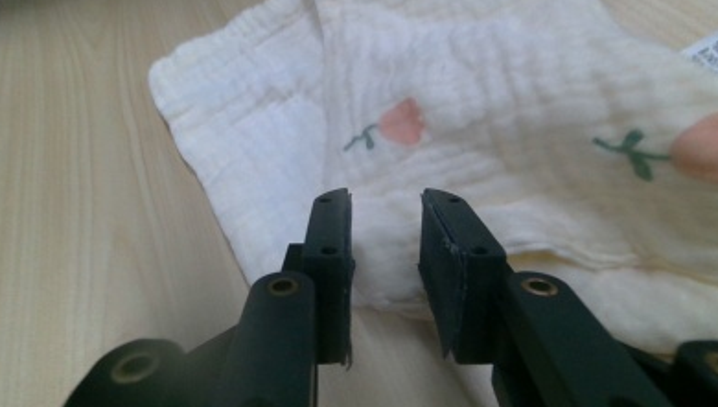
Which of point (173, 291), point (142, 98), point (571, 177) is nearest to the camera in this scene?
point (571, 177)

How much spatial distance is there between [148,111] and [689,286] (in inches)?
8.38

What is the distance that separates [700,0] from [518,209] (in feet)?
0.462

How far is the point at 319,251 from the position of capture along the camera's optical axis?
74mm

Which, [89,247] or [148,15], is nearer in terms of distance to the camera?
[89,247]

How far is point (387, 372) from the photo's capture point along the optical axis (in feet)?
0.372

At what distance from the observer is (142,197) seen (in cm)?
16.3

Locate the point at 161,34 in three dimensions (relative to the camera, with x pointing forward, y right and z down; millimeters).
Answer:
(226, -114, -98)

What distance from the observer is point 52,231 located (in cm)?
16.1

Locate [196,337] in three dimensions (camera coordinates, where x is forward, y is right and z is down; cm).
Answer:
(12.6, -5.2, 4.3)

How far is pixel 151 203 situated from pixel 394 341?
111 millimetres

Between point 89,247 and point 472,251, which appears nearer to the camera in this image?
point 472,251

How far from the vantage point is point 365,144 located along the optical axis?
137mm

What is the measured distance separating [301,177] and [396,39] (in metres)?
0.071

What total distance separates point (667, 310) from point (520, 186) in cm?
4.4

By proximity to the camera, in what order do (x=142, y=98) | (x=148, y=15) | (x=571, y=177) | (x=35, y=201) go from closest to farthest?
(x=571, y=177) → (x=35, y=201) → (x=142, y=98) → (x=148, y=15)

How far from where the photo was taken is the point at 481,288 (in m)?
0.072

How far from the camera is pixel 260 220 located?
14.7 centimetres

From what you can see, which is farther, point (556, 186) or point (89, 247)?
point (89, 247)

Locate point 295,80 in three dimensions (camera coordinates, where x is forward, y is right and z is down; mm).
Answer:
(183, -29, -57)

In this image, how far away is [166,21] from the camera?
23.2 cm

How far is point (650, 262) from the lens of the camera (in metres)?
0.096

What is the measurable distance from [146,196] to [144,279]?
0.038 m
